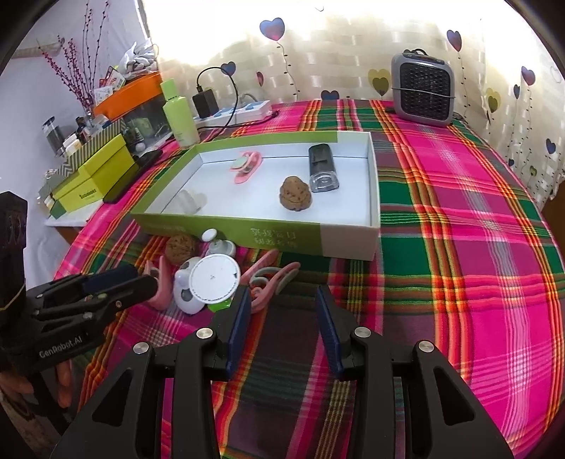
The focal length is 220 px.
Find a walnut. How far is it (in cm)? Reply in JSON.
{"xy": [295, 196], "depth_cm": 17.7}
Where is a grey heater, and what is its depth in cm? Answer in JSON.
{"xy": [422, 80], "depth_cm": 22.9}
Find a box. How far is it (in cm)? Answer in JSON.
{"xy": [340, 225], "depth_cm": 12.8}
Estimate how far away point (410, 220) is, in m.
0.162
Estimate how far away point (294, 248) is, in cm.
15.8
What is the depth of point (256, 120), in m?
0.407
